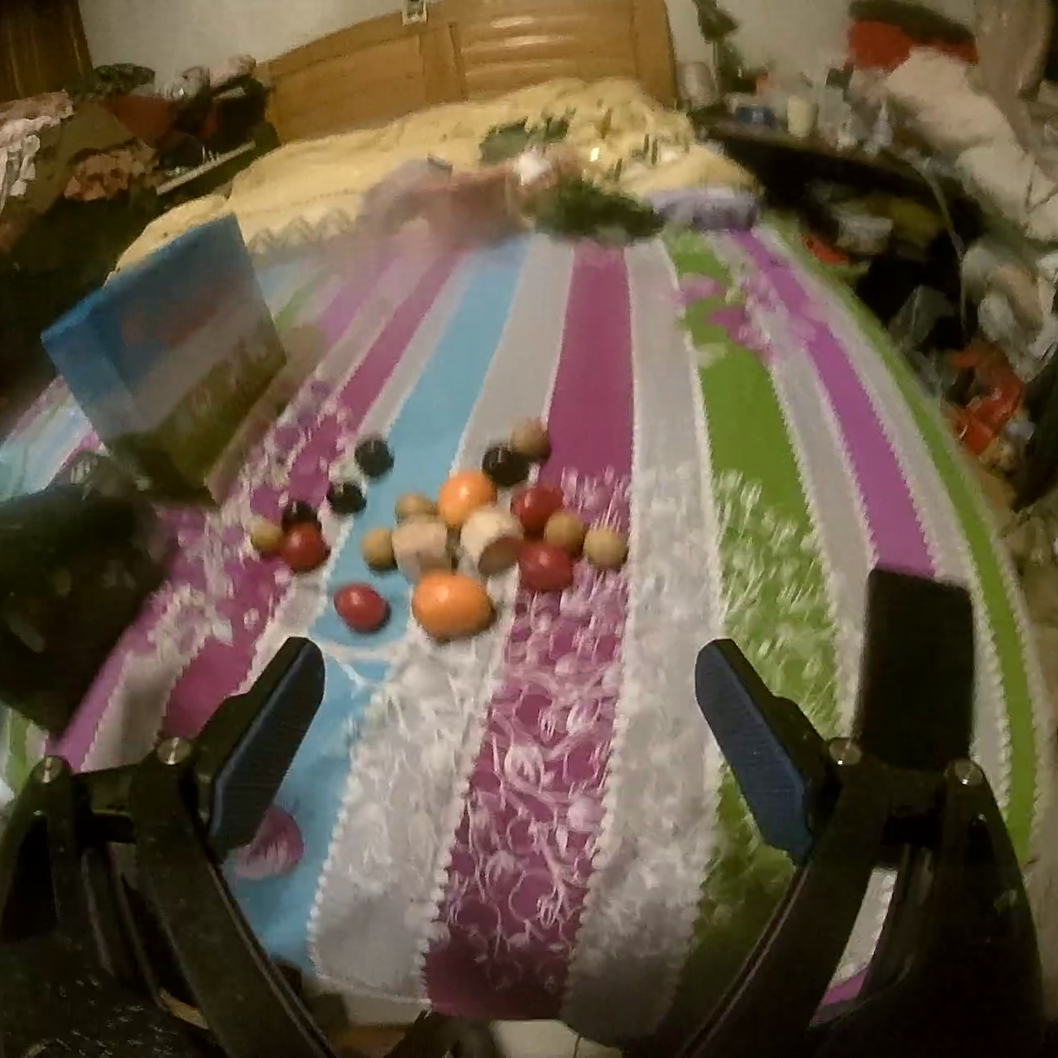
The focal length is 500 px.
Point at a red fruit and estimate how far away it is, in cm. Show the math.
Position in the image: (544, 567)
Endpoints: (519, 567), (572, 567)
Size in the image = 572 - 519 = 53 px
Real size ≈ 2.8 cm
Distance from the camera = focal length * real size / size in the image = 500 * 2.8 / 53 = 26.4 cm
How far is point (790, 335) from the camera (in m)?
0.365
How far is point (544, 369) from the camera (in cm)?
39.1
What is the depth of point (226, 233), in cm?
31.4
